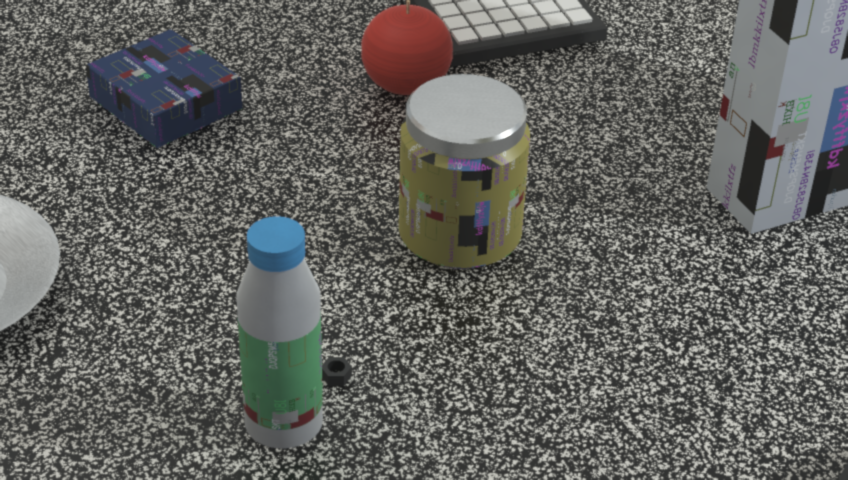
the jar at x=463, y=171 camera range (mm):
958
pixel x=733, y=67 observed depth (mm):
1019
closer one (pixel x=254, y=13, the nut at x=336, y=366):
nut at x=336, y=366
the bottle at x=280, y=337 z-depth (mm):
836
d(the bottle at x=280, y=337, the jar at x=463, y=171) (mm):
183
nearer the camera, pixel x=277, y=365 or the box at x=164, y=87:
pixel x=277, y=365
pixel x=5, y=234 range from camera (mm):
1013
3D distance between the nut at x=336, y=366 and pixel x=534, y=135 (mm):
278
